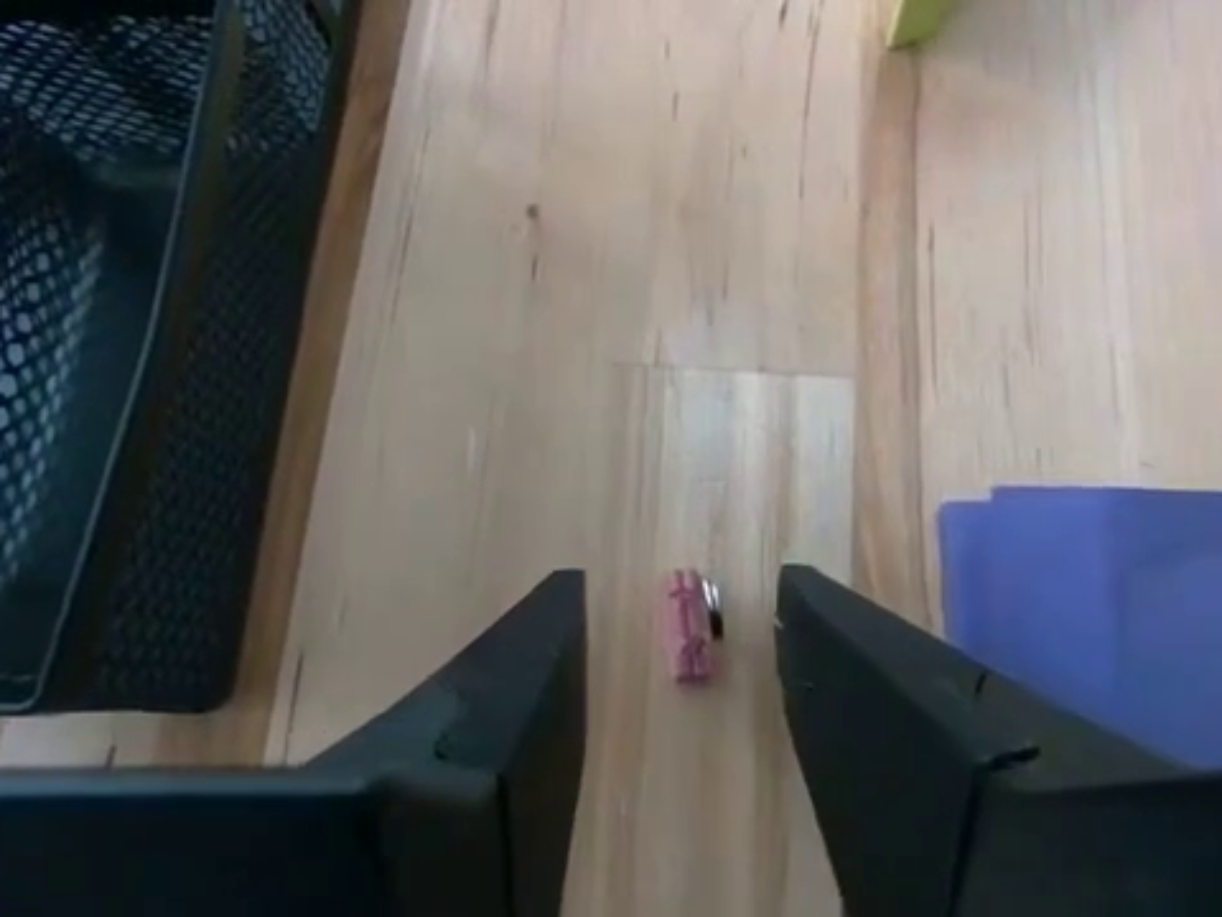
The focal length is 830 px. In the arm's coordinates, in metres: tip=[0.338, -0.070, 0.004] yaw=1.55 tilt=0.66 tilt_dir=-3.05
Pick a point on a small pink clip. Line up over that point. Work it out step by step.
Small pink clip: at (688, 627)
Spot straight below the gripper: (696, 624)
Offset right in the image ~ -0.001 m
Offset up in the image ~ -0.001 m
Image right, in the arm's axes = (cos(yaw), sin(yaw)) = (cos(1.55), sin(1.55)) = (0.021, 1.000)
Image up, in the arm's axes = (-sin(yaw), cos(yaw)) = (-1.000, 0.021)
Move = offset right * image right + offset up * image up = -0.001 * (0.021, 1.000) + (-0.001) * (-1.000, 0.021) = (0.001, -0.001) m
Goal = tip + move = (0.338, -0.070) + (0.001, -0.001) = (0.339, -0.071) m
Distance to move = sqrt(0.001**2 + (-0.001)**2) = 0.001 m
Lined up before moving (within 0.02 m)? 0.001 < 0.02, so yes
